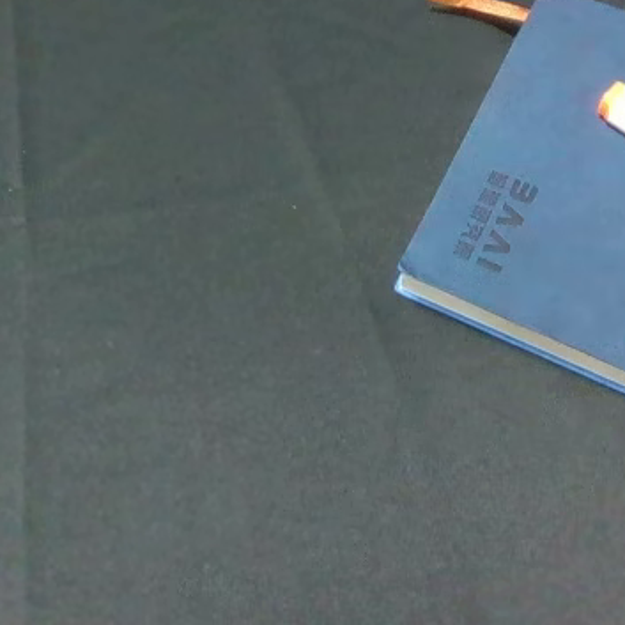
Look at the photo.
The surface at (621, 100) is 2.8 cm above the tabletop.
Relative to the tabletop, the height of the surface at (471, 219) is 1.7 cm.
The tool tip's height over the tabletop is 22.9 cm.
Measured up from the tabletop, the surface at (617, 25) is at 1.6 cm.
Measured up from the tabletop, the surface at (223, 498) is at 0.0 cm.
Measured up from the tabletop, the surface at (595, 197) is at 1.8 cm.
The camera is 35.0 cm above the tabletop.
